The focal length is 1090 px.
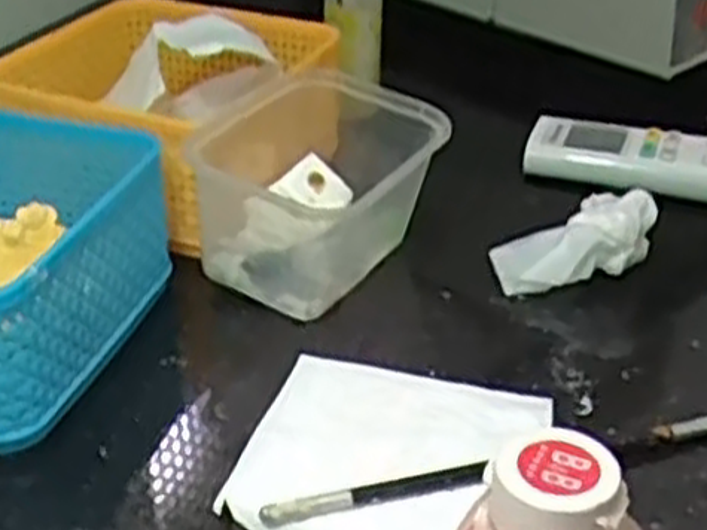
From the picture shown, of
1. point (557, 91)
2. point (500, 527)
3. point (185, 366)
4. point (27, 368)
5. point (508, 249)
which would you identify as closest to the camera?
point (500, 527)

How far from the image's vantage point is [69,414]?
1.237 ft

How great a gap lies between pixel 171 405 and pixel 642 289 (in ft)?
0.66

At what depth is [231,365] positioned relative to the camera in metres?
0.41

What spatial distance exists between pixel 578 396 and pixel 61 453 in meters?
0.18

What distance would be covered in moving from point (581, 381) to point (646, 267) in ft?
0.30

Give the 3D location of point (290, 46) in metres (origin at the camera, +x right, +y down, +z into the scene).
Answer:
(-0.031, -0.107, 0.537)

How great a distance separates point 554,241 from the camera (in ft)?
1.45

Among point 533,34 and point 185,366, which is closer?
point 185,366

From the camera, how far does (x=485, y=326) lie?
0.43 metres

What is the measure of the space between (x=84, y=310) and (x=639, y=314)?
0.22 m

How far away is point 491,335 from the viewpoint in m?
0.42

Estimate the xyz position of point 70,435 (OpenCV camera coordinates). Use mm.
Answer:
(-98, 59, 370)

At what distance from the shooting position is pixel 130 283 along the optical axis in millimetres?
410

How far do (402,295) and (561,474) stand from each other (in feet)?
0.66

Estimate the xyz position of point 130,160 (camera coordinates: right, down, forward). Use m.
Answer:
(-0.088, -0.041, 0.428)

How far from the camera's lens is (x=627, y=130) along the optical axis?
576 mm

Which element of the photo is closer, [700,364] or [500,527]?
[500,527]

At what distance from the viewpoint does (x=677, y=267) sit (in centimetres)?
47.6

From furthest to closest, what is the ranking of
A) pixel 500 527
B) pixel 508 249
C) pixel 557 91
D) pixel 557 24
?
1. pixel 557 91
2. pixel 557 24
3. pixel 508 249
4. pixel 500 527

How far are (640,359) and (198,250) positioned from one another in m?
0.18

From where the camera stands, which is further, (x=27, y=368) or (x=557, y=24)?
(x=557, y=24)

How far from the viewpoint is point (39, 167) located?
0.45 metres
